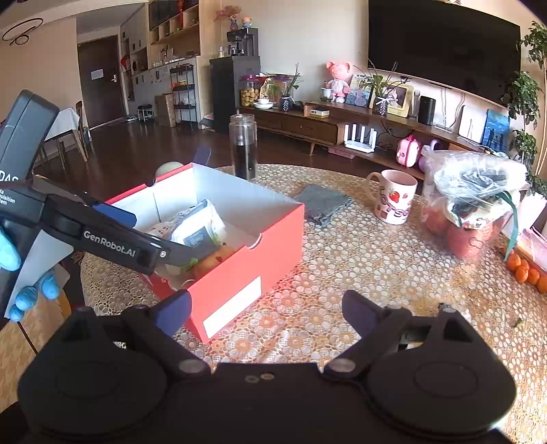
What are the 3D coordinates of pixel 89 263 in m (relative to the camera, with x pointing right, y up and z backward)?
(-0.356, -0.059, -0.414)

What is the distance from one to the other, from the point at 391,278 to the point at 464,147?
56.81 inches

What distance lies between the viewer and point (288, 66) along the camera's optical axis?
2.107 meters

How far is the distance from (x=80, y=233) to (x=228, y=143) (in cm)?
257.1

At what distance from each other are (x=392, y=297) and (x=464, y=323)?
0.312 metres

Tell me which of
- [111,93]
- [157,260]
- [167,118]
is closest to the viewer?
[157,260]

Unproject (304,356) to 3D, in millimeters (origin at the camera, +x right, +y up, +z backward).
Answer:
(44, -149, -282)

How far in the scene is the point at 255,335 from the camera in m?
0.308

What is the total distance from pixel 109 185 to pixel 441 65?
2816mm

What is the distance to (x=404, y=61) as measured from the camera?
1.353m

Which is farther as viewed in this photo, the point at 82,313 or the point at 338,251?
the point at 338,251

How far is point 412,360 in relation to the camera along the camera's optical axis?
2.08 inches

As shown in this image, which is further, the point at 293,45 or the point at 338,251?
the point at 293,45

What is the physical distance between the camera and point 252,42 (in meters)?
2.149

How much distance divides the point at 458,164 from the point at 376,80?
1.637 m

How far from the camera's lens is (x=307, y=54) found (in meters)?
1.907

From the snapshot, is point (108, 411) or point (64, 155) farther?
point (64, 155)

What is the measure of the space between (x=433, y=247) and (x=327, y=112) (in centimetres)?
176.8

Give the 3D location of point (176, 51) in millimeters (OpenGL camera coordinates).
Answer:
(-1395, 2777, -2978)

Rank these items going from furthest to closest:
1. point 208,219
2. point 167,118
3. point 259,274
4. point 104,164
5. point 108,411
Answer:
point 167,118 > point 104,164 > point 208,219 > point 259,274 > point 108,411

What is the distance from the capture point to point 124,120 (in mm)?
4275

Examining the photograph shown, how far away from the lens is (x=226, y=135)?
2.683m

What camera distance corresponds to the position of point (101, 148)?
9.607 ft
